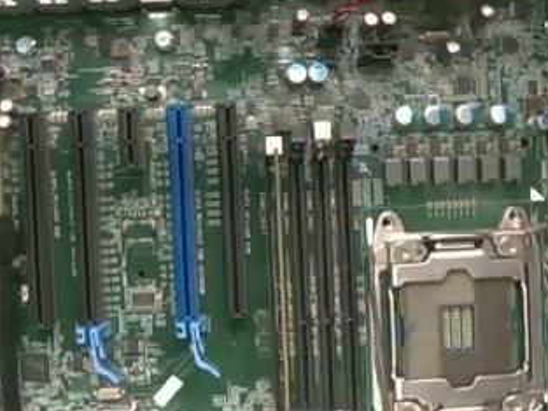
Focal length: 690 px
What's the camera depth reading for the empty processor socket near (456, 327)?
A: 64.7 centimeters
B: 29.7 centimeters
C: 13.6 centimeters
D: 6.2 centimeters
B
Estimate depth: pixel (370, 93).
A: 20.7 centimeters
B: 14.3 centimeters
C: 29.8 centimeters
D: 43.0 centimeters
C
Range to pixel (356, 65)?
A: 29.8 centimeters
B: 7.4 centimeters
C: 3.7 centimeters
D: 14.8 centimeters
A
Estimate depth: pixel (254, 56).
A: 44.4 centimeters
B: 19.8 centimeters
C: 13.2 centimeters
D: 29.7 centimeters
D
If I'm looking through this camera, how far away is pixel (151, 121)?
A: 29.4 centimeters
B: 52.9 centimeters
A
